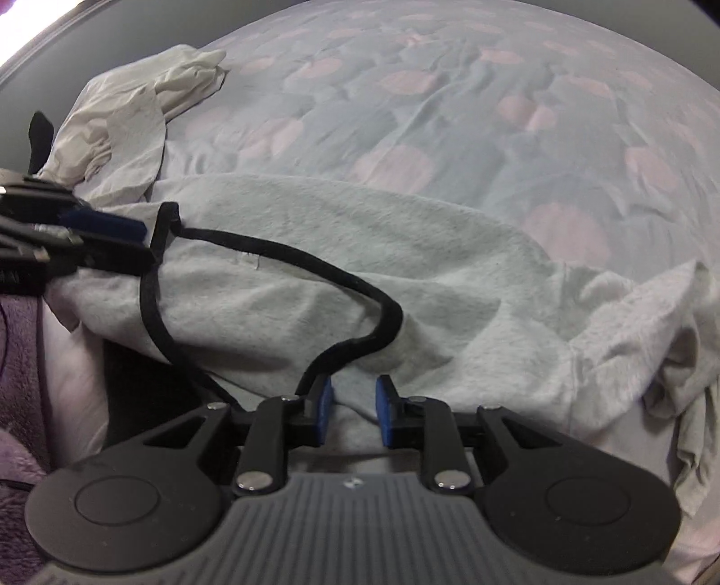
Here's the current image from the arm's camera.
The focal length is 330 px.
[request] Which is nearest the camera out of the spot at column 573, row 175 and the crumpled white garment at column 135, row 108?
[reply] spot at column 573, row 175
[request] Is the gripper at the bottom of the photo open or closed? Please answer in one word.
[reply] Open
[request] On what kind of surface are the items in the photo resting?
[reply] They are resting on a pale sheet patterned with pink spots.
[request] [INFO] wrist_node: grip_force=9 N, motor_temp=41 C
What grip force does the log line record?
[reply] 9 N
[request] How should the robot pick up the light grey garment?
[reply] Pinch a fold and lift gently.
